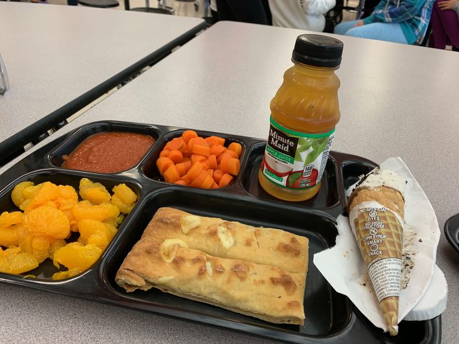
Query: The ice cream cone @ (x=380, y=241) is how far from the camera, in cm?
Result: 34.3 cm.
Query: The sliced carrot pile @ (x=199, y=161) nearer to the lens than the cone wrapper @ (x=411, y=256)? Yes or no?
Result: No.
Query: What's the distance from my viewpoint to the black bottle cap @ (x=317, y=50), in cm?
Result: 34.4 cm.
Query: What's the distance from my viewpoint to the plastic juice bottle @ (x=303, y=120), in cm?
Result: 38.6 cm.
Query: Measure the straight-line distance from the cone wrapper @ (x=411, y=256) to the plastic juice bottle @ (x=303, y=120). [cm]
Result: 14.3 cm.
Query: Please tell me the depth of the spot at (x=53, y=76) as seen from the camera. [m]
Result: 0.644 m.
